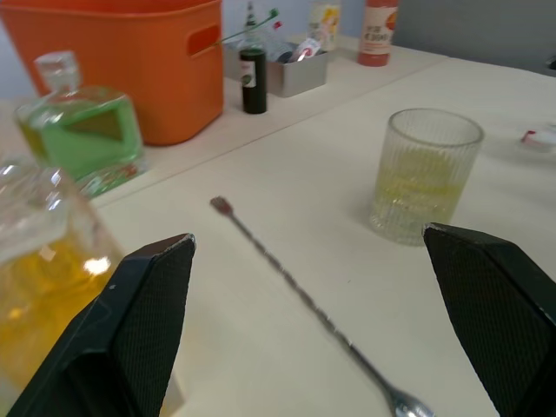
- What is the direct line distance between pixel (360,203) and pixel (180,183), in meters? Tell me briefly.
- It comes to 0.188 m.
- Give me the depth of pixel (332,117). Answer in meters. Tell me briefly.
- Approximately 0.493 m.
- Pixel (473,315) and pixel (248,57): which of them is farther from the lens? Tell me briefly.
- It would be pixel (248,57).
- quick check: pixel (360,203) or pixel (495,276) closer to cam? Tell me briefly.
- That's pixel (495,276).
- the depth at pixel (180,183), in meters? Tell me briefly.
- Its depth is about 0.364 m.
